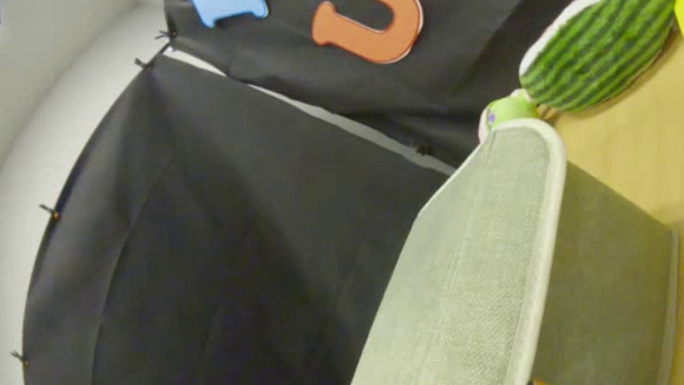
[INFO] measured depth of the watermelon-patterned toy at (600, 41): 0.36 m
[INFO] the green fabric storage box at (610, 300) depth from viewpoint: 0.16 m
[INFO] 3D distance between the green fabric storage box at (610, 300) and the watermelon-patterned toy at (600, 41): 0.38 m
[INFO] excess range of point (198, 118) relative to point (323, 311): 0.19 m
[INFO] point (311, 38) camera distance: 1.05 m
[INFO] point (158, 350) camera distance: 1.10 m
